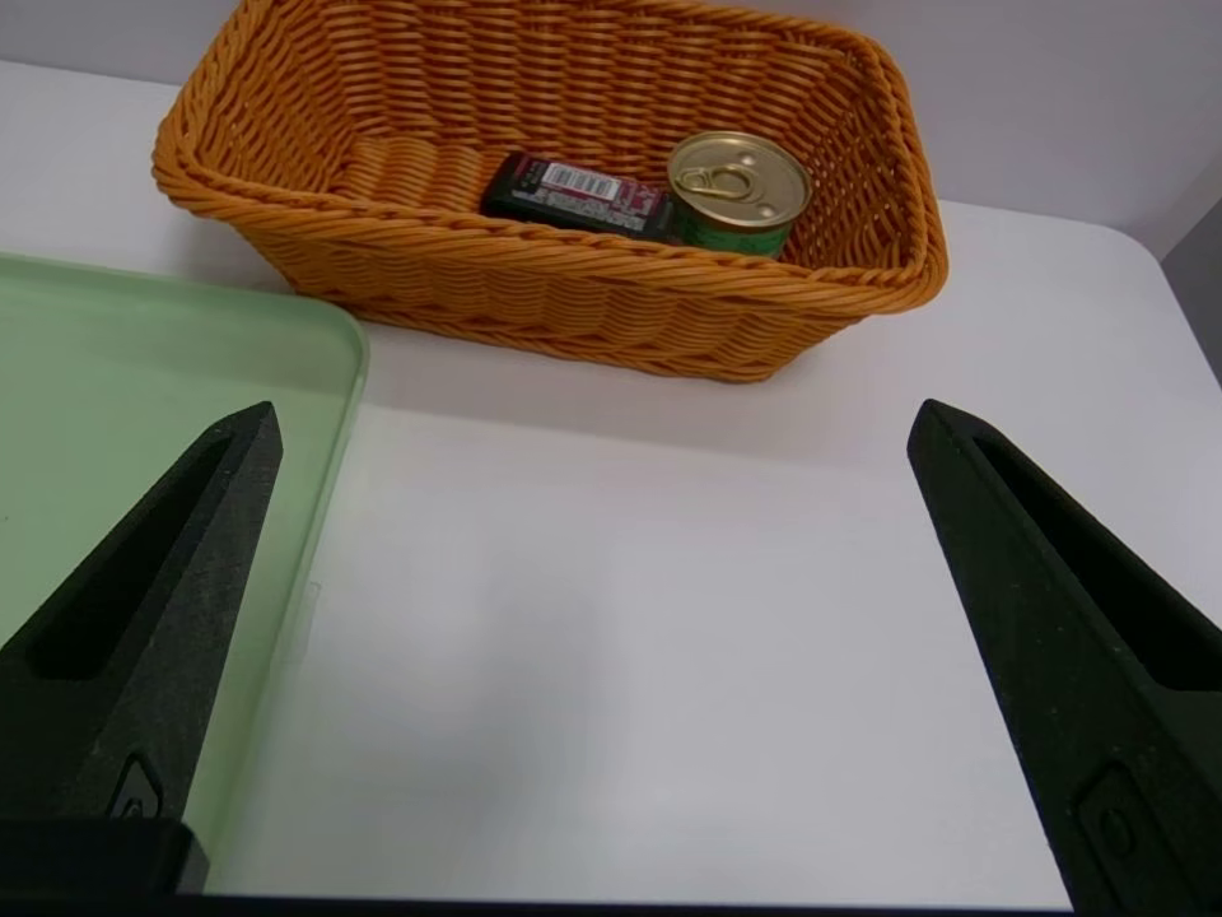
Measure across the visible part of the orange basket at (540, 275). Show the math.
True size ≈ 29.3 cm
Opposite edges: (174, 105), (944, 231)
Apparent size = √((944 - 174)² + (231 - 105)²) = 780 px
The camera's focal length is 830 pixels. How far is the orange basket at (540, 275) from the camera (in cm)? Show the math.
Distance from the camera = focal length · true size / apparent size = 830 · 29.3 / 780 = 31.2 cm
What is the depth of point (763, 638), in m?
0.300
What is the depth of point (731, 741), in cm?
27.8
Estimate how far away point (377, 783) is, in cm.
26.0
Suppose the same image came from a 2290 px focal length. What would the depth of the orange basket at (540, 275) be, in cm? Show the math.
Distance from the camera = focal length · true size / apparent size = 2290 · 29.3 / 780 = 86.0 cm
